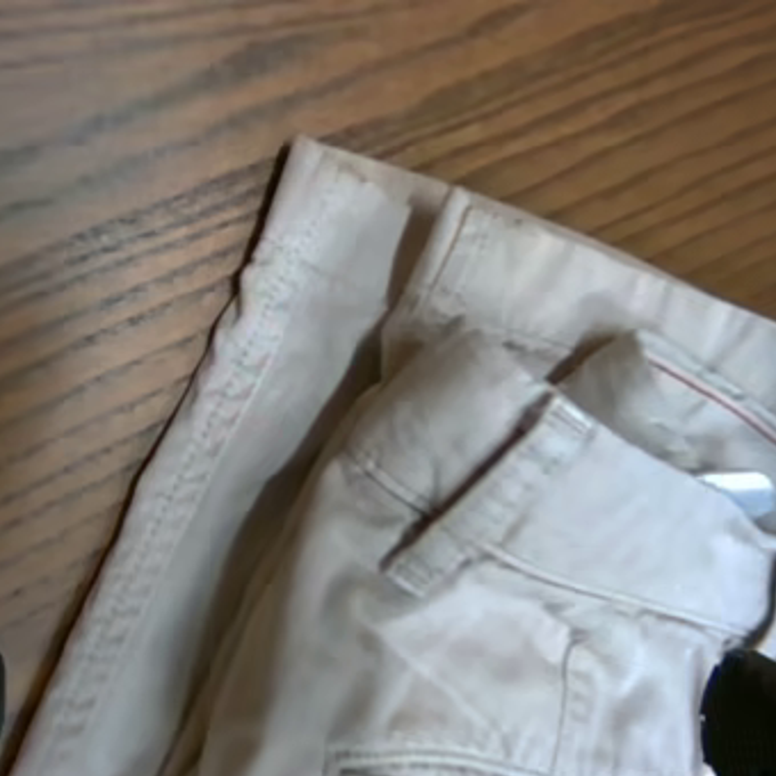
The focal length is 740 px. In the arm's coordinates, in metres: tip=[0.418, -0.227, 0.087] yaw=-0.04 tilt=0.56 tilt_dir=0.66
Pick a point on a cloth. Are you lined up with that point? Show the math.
Cloth: at (551, 548)
Going straight down, the gripper lands at: (186, 515)
Error right in the image ≈ 0.082 m
Error up in the image ≈ -0.009 m
Image right, in the arm's axes = (cos(yaw), sin(yaw)) = (cos(-0.04), sin(-0.04)) = (0.999, -0.040)
Image up, in the arm's axes = (-sin(yaw), cos(yaw)) = (0.040, 0.999)
Move = error right × image right + error up × image up = 0.082 × (0.999, -0.040) + (-0.009) × (0.040, 0.999) = (0.082, -0.012) m
New position = tip + move = (0.418, -0.227) + (0.082, -0.012) = (0.500, -0.239) m
Distance to move = √(0.082² + (-0.012)²) = 0.083 m
Lined up (within 0.02 m)? 0.083 ≥ 0.02, so no
